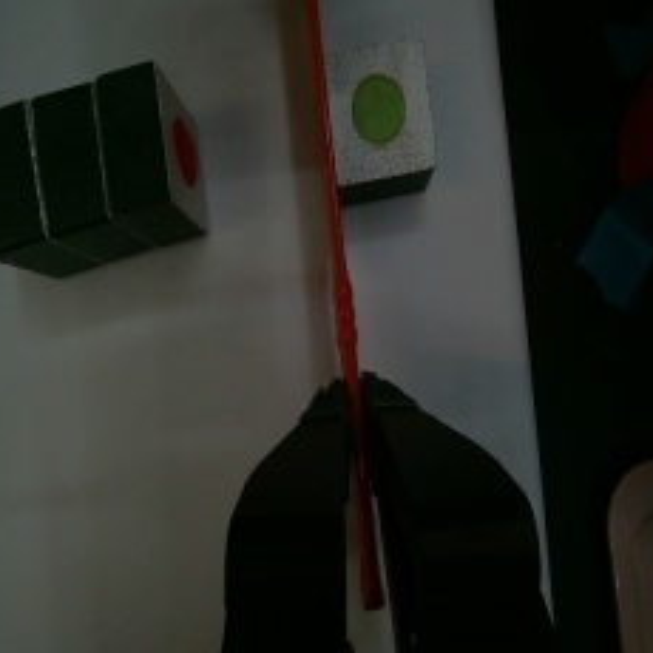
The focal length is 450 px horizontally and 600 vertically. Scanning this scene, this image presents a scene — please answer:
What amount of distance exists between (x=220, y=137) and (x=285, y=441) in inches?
4.49

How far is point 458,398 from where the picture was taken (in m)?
0.168

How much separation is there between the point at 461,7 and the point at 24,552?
23.9cm

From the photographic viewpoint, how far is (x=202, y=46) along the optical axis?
0.587 ft

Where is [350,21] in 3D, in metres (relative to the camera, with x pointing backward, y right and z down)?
(-0.176, 0.010, -0.090)

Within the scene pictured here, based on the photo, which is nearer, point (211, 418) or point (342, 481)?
point (342, 481)

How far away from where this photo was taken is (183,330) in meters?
0.177

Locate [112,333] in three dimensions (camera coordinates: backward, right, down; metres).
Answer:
(-0.180, -0.086, 0.002)

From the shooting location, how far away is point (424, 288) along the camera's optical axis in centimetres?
17.1

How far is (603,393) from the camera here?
6.61 inches

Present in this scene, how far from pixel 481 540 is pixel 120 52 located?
194 mm

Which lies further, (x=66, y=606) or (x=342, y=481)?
(x=66, y=606)

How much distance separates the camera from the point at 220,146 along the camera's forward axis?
0.578 ft

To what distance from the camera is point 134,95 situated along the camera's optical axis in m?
0.137

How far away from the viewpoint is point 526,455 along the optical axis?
0.163 metres

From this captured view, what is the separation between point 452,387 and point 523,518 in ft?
0.325

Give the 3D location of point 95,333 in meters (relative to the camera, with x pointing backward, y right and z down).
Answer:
(-0.180, -0.093, 0.002)

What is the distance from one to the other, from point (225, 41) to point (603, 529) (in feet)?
0.674

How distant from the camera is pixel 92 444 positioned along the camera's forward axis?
0.582 ft

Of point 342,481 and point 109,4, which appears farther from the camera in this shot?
point 109,4

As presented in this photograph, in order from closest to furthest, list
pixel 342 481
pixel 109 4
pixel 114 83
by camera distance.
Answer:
1. pixel 342 481
2. pixel 114 83
3. pixel 109 4

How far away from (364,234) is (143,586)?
0.434 ft

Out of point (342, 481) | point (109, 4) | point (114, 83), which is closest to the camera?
point (342, 481)
